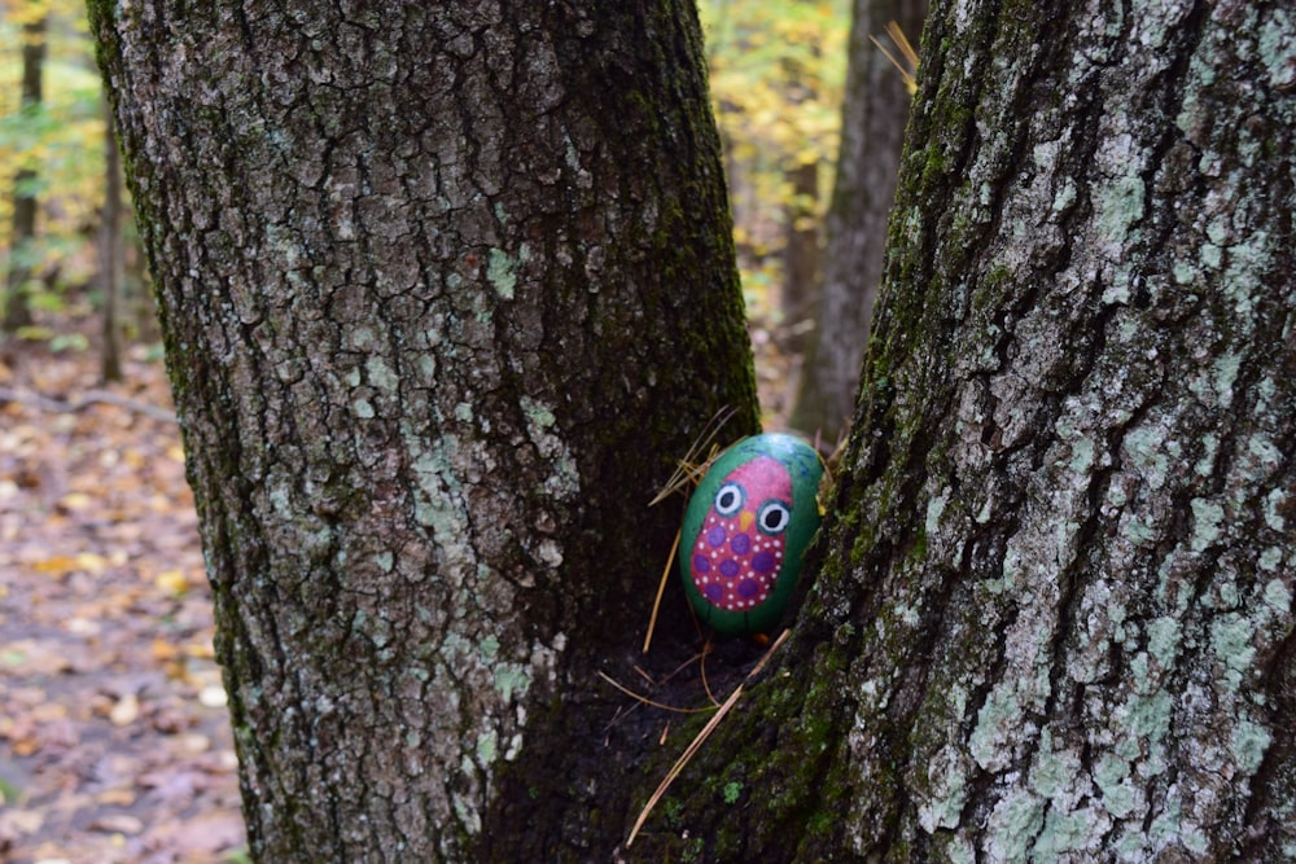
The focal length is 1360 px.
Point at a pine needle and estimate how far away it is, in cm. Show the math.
Pixel: (701, 738)
Edges: (626, 847), (787, 630)
Size in the image = √((787 - 626)² + (847 - 630)²) = 270 px
Real size ≈ 9.7 cm
Depth = focal length · real size / size in the image = 1360 · 9.7 / 270 = 48.9 cm
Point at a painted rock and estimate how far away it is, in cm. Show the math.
Pixel: (749, 531)
Edges: (718, 630), (780, 435)
Size in the image = √((780 - 718)² + (630 - 435)²) = 205 px
Real size ≈ 8.0 cm
Depth = focal length · real size / size in the image = 1360 · 8.0 / 205 = 53.1 cm
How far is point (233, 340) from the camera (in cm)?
48.7
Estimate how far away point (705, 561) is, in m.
0.529
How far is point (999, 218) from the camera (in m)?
0.407
